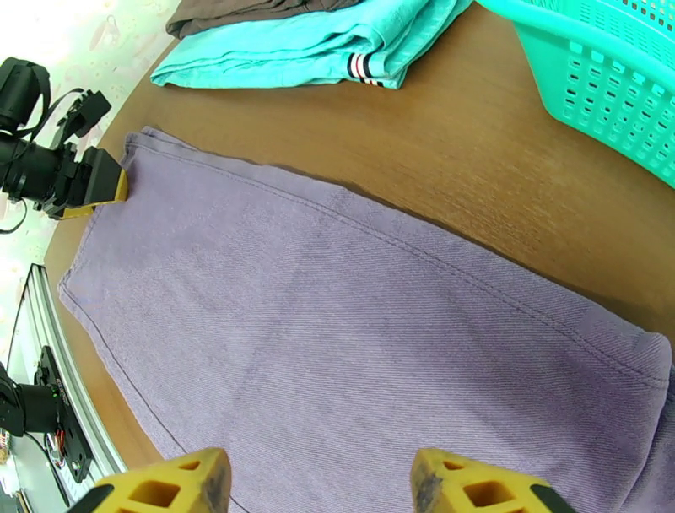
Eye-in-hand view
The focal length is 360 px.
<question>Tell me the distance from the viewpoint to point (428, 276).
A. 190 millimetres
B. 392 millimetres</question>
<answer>A.</answer>
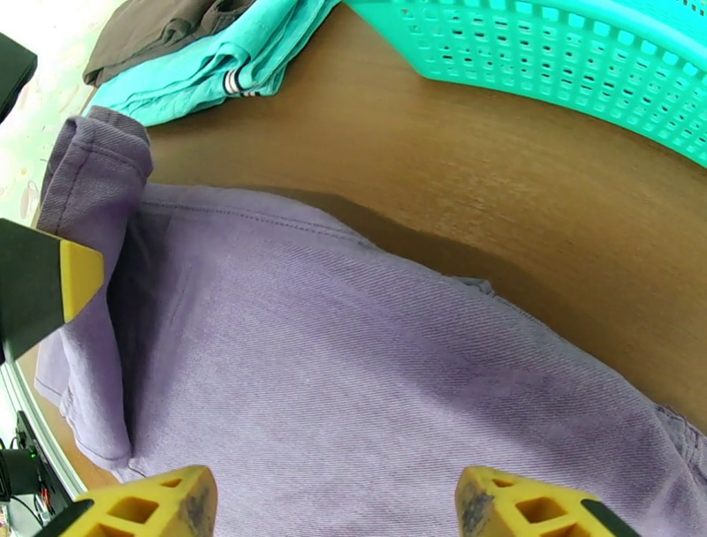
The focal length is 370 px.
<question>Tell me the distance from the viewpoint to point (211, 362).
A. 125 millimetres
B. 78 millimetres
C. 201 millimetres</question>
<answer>C.</answer>
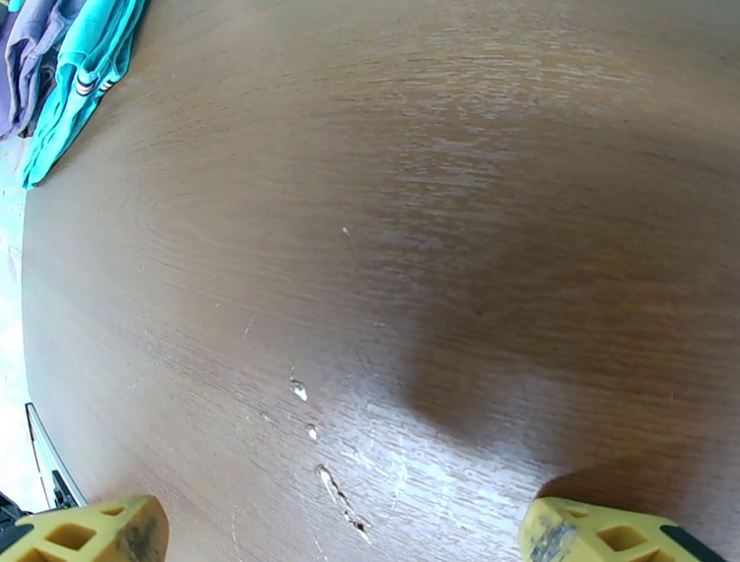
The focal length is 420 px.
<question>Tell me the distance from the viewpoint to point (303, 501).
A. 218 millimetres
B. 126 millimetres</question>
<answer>B.</answer>
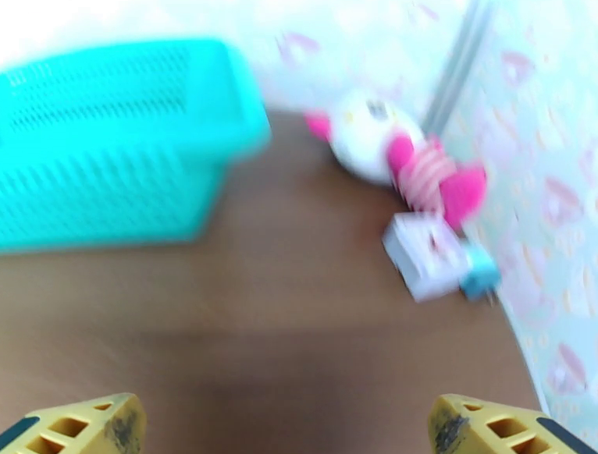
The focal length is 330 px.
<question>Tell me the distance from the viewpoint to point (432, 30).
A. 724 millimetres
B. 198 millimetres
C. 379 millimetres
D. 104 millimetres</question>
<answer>C.</answer>
